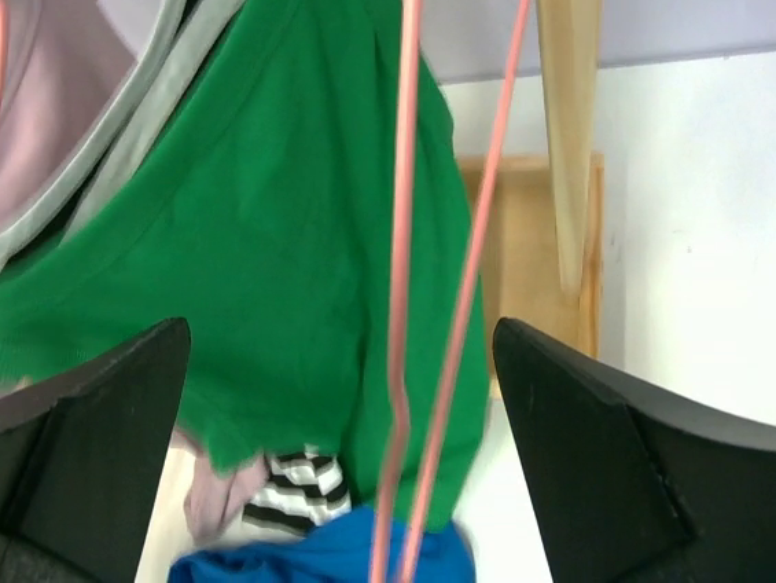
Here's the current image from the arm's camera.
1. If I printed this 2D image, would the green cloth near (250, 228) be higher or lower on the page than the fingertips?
higher
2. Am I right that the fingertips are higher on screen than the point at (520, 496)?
yes
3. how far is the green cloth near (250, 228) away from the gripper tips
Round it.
15 centimetres
